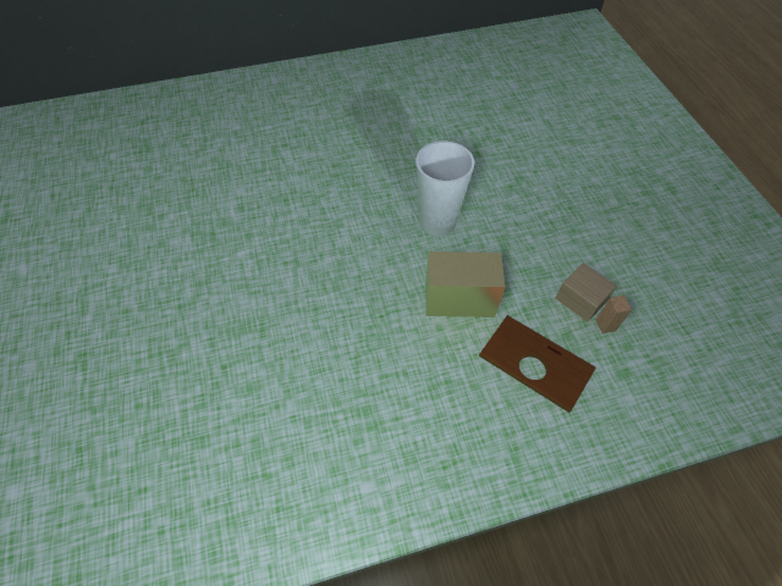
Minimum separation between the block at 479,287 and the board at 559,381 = 0.011 m
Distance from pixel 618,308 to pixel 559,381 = 0.104 m
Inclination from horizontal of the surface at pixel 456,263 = 0 deg
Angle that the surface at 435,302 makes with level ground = 90 deg
